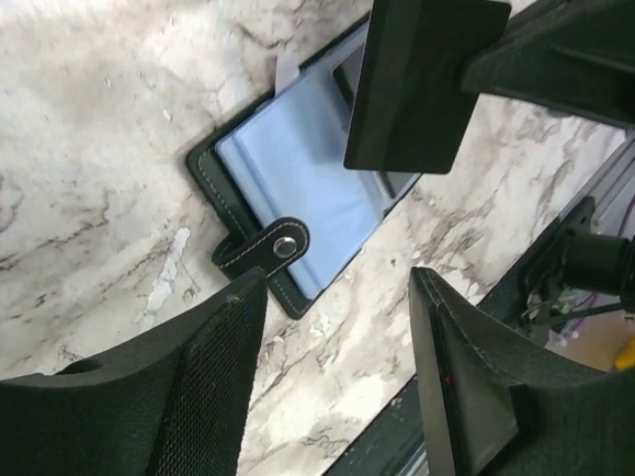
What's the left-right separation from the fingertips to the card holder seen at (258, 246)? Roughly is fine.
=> left: 3 centimetres
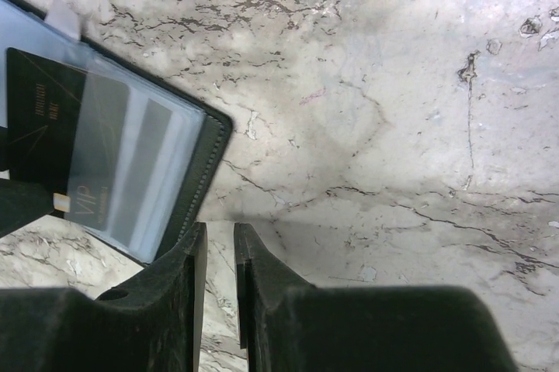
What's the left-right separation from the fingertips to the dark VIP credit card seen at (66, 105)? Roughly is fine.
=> left: 7 centimetres
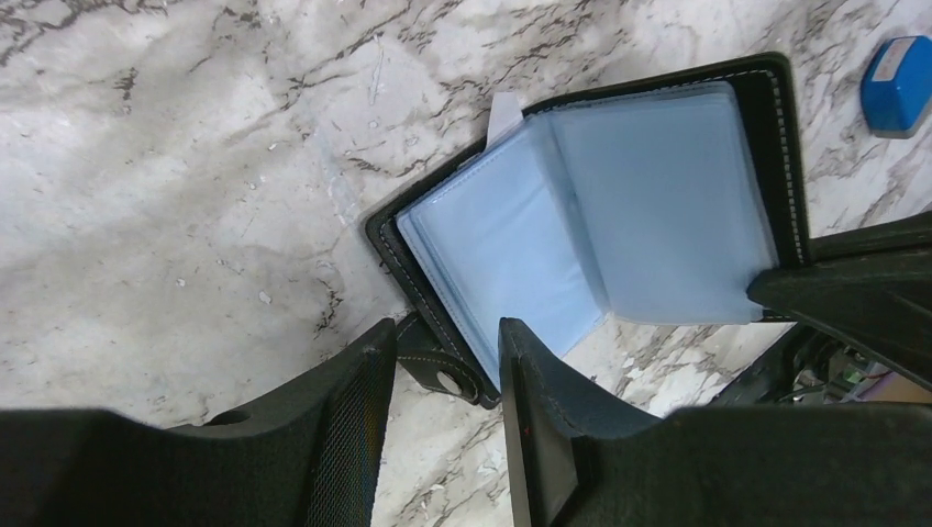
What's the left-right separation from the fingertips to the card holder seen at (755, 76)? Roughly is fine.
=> right: 8 centimetres
